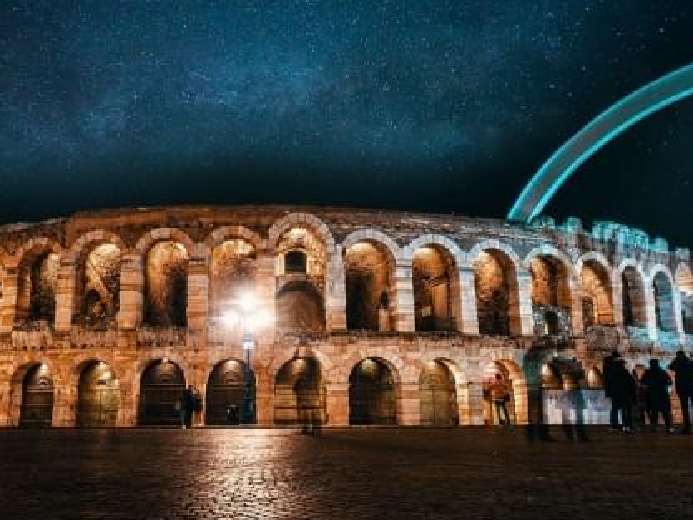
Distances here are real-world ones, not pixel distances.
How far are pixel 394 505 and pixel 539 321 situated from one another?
22.2m

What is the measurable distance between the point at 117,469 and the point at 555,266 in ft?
76.6

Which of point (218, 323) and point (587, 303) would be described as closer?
point (218, 323)

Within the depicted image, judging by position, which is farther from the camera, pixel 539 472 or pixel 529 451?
pixel 529 451

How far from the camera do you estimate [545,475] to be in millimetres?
5337

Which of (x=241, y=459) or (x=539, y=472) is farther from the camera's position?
(x=241, y=459)

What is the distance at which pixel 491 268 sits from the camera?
2563 centimetres

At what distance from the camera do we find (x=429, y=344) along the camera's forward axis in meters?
21.6

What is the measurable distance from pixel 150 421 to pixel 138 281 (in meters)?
5.35

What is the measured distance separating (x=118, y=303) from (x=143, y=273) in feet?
7.25

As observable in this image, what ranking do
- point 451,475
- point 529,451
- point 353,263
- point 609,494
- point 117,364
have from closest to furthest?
point 609,494 < point 451,475 < point 529,451 < point 117,364 < point 353,263

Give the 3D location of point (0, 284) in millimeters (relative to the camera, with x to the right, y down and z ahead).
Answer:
(-15348, 1107, 23454)

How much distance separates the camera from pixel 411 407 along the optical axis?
20760 millimetres

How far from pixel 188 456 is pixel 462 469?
12.2 ft

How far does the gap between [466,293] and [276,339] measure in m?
7.92

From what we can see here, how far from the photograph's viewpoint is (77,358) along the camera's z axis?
66.0 feet

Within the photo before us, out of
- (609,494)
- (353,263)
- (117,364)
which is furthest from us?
(353,263)

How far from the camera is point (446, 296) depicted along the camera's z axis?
23.9 metres

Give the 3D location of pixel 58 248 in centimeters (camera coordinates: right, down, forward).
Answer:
(-1161, -46, 2161)

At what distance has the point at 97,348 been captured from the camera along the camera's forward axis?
2016cm

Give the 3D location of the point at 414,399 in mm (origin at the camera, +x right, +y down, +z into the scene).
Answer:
(2476, 5204, 20850)

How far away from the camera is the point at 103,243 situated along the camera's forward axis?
22005 millimetres

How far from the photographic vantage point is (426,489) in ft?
14.7
